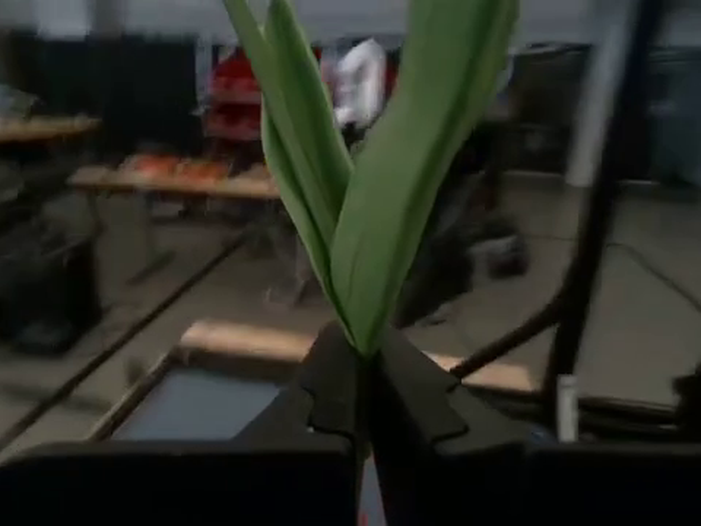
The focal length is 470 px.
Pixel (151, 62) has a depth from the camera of 4.33 m.
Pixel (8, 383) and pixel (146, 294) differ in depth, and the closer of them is pixel (8, 383).
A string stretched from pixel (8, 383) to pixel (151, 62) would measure 3.27 m.
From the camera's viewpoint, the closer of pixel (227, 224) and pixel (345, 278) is pixel (345, 278).
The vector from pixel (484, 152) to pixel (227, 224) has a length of 4.54 m.
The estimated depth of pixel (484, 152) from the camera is 0.40 m.
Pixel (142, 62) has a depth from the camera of 4.32 m.
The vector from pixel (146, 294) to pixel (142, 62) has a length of 2.44 m.
